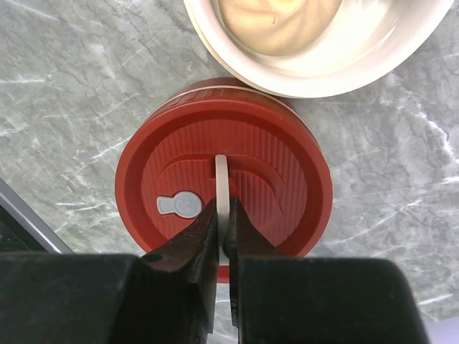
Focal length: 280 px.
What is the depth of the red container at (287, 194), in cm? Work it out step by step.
Physical size ≈ 10.4 cm
Edge pixels: (118, 162), (328, 169)
Apparent size = √((328 - 118)² + (169 - 162)²) = 210 px
Distance = focal length · physical size / apparent size = 280 · 10.4 / 210 = 13.9 cm
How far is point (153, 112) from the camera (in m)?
0.143
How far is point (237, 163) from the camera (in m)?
0.145
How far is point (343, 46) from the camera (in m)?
0.144
